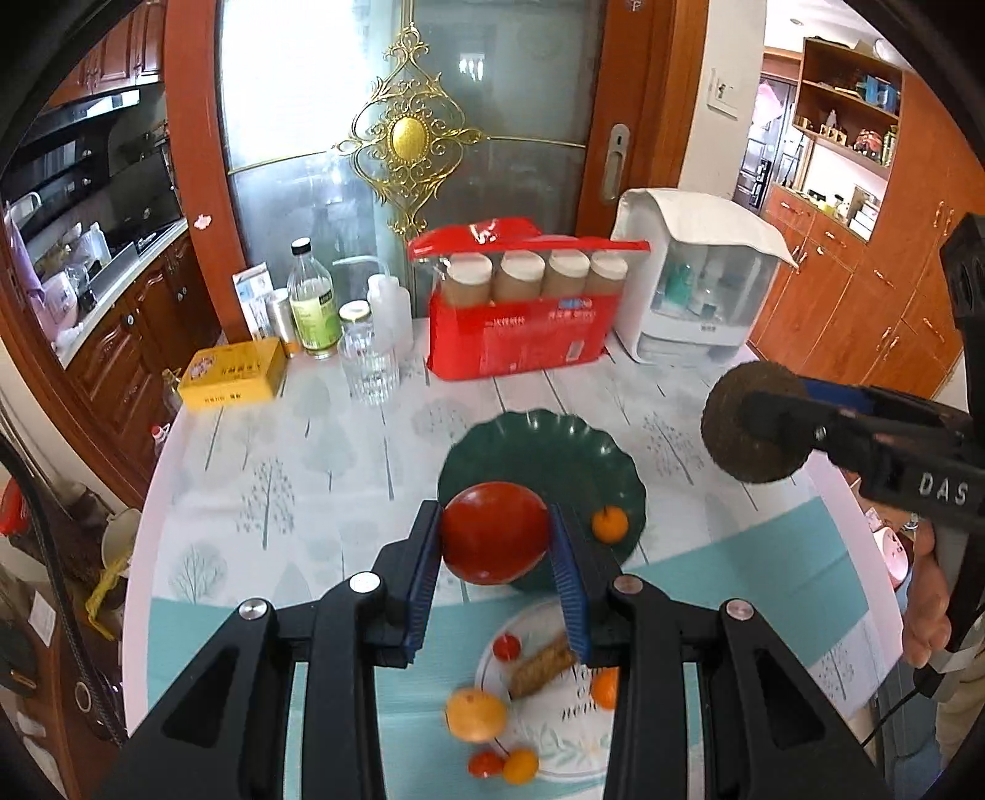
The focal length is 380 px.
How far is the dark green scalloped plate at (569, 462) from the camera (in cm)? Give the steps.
Physical size ≈ 23.9 cm
Edge pixels: (455, 444), (645, 505)
Apparent size = √((645 - 455)² + (505 - 444)²) = 200 px
Depth = focal length × physical size / apparent size = 380 × 23.9 / 200 = 45.4 cm
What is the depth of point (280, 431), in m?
0.476
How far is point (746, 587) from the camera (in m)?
0.357
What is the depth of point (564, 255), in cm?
45.4
